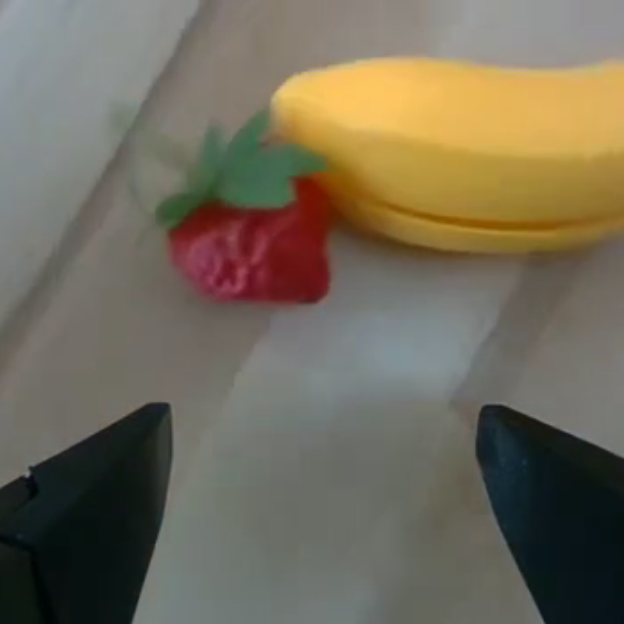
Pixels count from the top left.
Query: Tell me which way, left or right, the TCP should go for the red strawberry at x=244, y=220.
Result: Left.
Query: In the wrist camera image, what side-to-side and up-down translation aligns the tool tip with the banana at x=494, y=160? No need to be exact.
Result: Right 3 cm / up 5 cm.
Query: Seen from my wrist camera, is the red strawberry at x=244, y=220 above or below my line, and how far? No need to be exact.
Result: Up 4 cm.
Query: find the forward offset of the banana at x=494, y=160 from the fingertips along the tool axis
No need to be exact.
Result: 1 cm.
